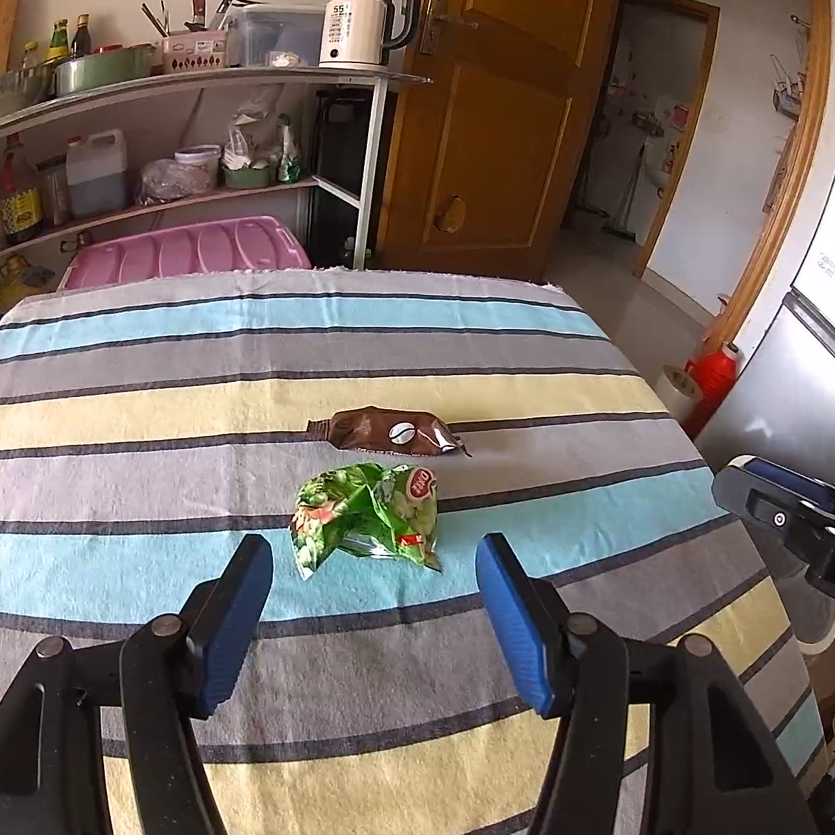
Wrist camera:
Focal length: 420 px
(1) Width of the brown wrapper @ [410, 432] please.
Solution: 2.2 cm
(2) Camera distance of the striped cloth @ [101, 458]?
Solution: 19.6 cm
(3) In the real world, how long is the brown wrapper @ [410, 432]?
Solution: 8.2 cm
